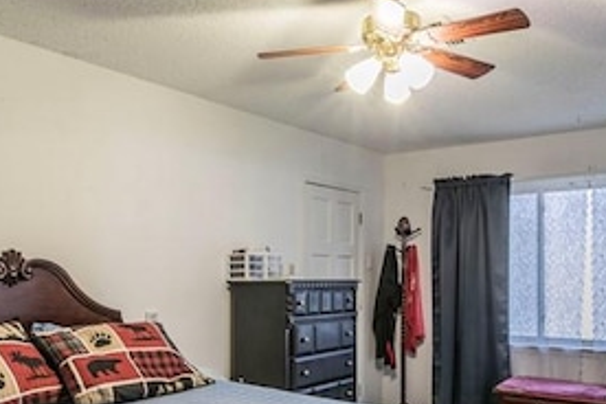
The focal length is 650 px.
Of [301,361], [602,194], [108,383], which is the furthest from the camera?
[602,194]

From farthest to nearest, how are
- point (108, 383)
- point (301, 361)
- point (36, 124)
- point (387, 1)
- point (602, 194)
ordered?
point (602, 194) → point (301, 361) → point (36, 124) → point (108, 383) → point (387, 1)

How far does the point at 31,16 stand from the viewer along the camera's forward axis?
2862 mm

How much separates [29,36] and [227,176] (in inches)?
60.3

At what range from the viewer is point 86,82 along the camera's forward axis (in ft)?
11.3

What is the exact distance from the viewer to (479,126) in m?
4.84

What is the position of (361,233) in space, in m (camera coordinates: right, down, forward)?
(0.49, 0.29, 5.55)

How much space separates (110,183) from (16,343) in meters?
1.14

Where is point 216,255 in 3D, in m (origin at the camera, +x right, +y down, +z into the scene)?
(-0.56, 0.36, 4.09)

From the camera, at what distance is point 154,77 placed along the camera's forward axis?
3.72m

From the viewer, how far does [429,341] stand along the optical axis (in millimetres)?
5548

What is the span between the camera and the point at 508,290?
514 centimetres

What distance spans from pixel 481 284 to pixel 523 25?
3355mm

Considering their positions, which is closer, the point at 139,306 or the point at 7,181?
the point at 7,181

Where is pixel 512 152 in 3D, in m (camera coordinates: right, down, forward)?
(1.68, -0.37, 5.30)

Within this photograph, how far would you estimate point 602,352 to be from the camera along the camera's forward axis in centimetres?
475

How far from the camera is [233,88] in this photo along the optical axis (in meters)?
3.93

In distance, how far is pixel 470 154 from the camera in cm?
551

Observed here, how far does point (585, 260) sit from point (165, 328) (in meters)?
3.18

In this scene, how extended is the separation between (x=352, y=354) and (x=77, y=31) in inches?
105

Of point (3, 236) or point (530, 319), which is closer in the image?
point (3, 236)

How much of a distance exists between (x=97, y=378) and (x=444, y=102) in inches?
107
